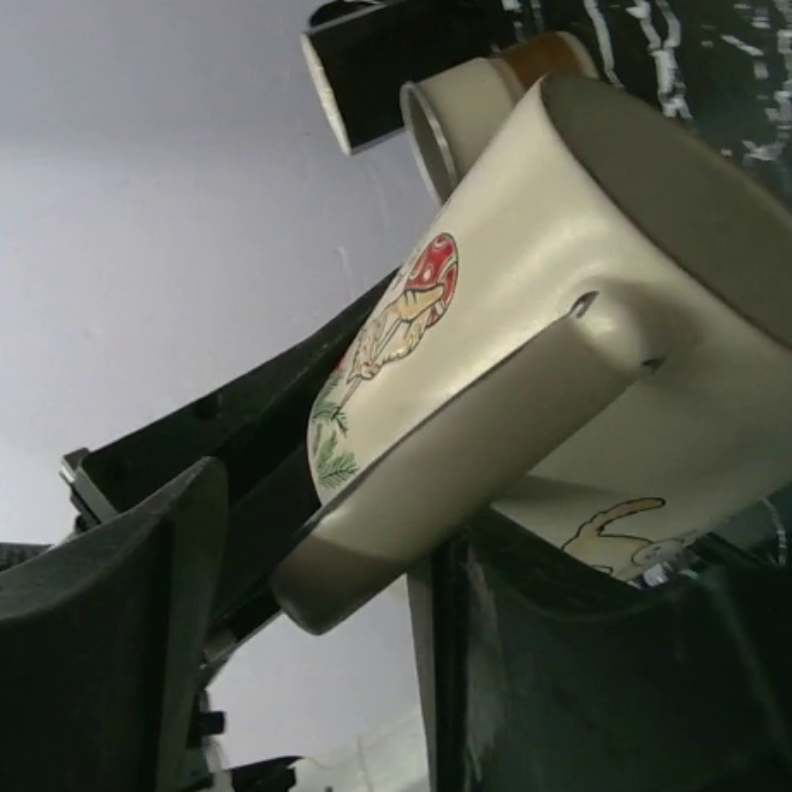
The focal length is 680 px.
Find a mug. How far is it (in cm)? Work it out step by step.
Pixel: (451, 112)
Edge pixels: (413, 152), (559, 32)
Size in pixels = √((559 - 413)² + (152 - 32)²) = 189 px
Real size ≈ 9.7 cm
Depth = focal length · real size / size in pixels = 680 · 9.7 / 189 = 34.9 cm
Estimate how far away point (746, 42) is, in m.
0.22
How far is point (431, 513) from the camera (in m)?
0.11
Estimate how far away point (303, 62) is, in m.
0.68
